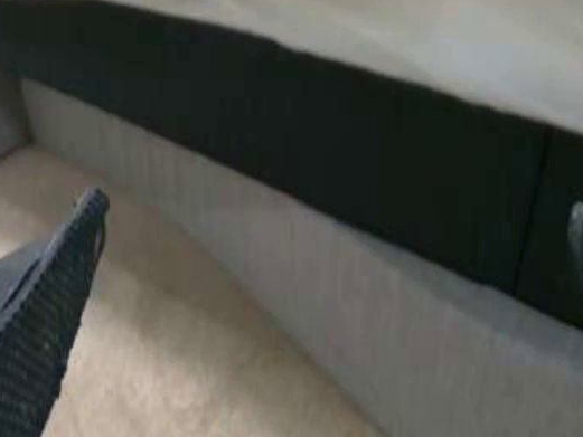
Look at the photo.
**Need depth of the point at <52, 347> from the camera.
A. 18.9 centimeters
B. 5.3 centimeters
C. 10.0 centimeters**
C

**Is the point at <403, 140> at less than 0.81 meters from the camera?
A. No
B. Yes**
B

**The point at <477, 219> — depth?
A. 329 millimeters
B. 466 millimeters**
B

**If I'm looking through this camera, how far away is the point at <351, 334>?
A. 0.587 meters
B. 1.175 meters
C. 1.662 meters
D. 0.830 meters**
A

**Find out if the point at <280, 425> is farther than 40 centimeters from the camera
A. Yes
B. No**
A

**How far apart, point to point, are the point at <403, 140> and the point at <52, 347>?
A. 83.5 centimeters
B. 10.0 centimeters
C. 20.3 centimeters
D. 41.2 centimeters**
D

